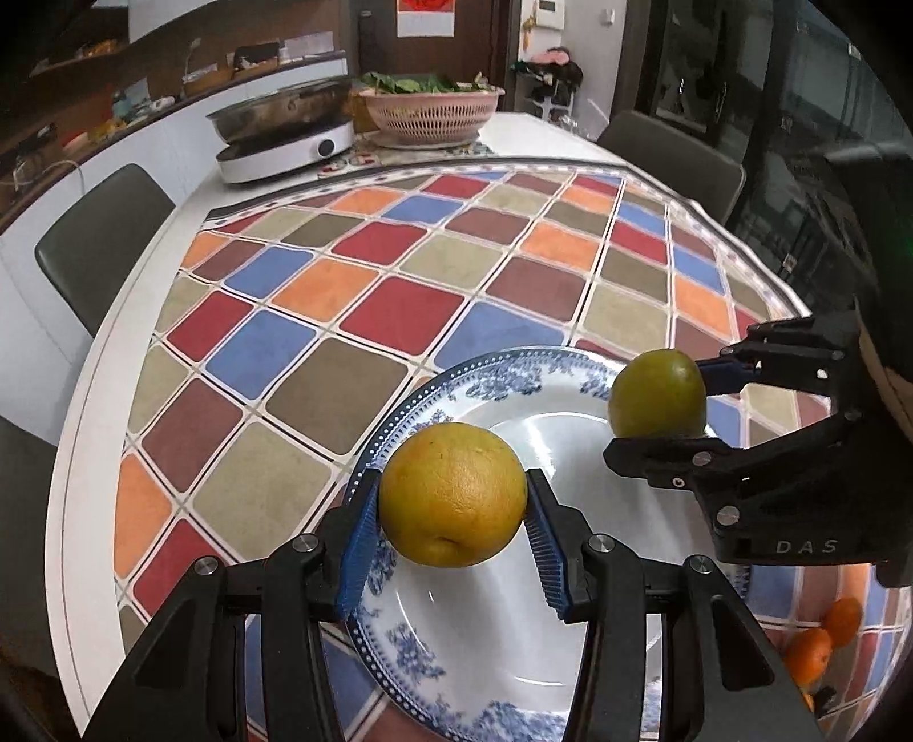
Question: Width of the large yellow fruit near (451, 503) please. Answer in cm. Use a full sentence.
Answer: The true width of the large yellow fruit near (451, 503) is 4.3cm.

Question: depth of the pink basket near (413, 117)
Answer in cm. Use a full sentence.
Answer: The camera depth at the pink basket near (413, 117) is 41.3cm.

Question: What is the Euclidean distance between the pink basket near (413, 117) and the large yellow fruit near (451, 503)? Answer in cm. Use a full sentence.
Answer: Between the pink basket near (413, 117) and the large yellow fruit near (451, 503), the distance is 55.0cm.

